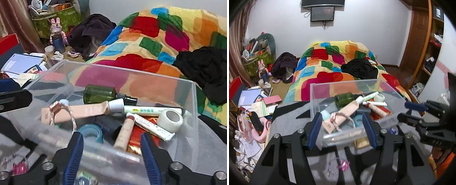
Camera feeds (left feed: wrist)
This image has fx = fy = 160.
Seen from the camera, which is farther off, the black garment near <212, 72> or the surface at <116, 149>?
The more distant is the black garment near <212, 72>.
By what amount is the beige cosmetic stick near <125, 132> deeper than the surface at <191, 127>?
Looks like 3.6 cm.
distance from camera to the surface at <63, 110>?
I'd estimate 24.9 cm.
Figure out the depth difference between the surface at <21, 23> and the closer surface at <189, 46>
by 78.8 cm
